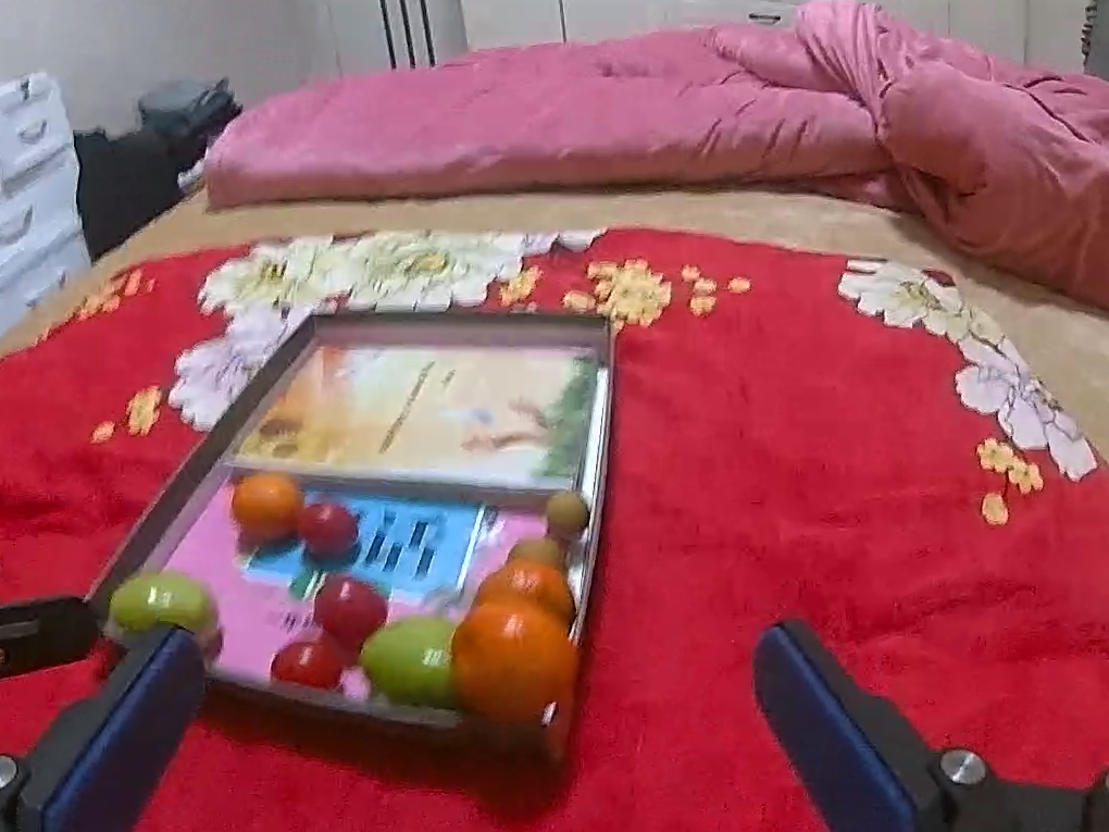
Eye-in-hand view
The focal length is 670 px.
Not the length, the width: how wide is the orange at 518,661? Report lengths in centimeters.
=> 4.1 centimeters
Compute the norm of the vector from the orange at 518,661 to the green fruit at 409,661. Report lengths in centimeters.
=> 5.2 centimeters
depth of the pink quilt at 1019,205
Report lengths in centimeters.
=> 44.0 centimeters
